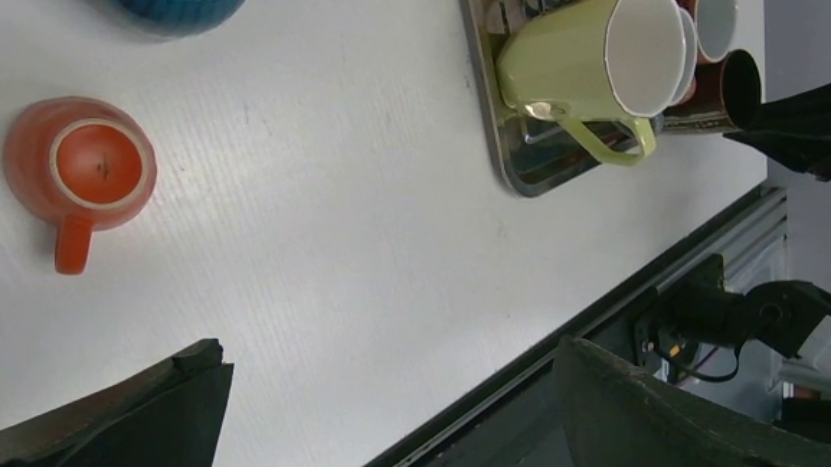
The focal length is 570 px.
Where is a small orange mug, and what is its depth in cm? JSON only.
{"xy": [79, 160], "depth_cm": 23.1}
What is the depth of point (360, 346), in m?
0.394
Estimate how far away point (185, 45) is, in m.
0.296
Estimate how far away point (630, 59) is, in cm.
38.8
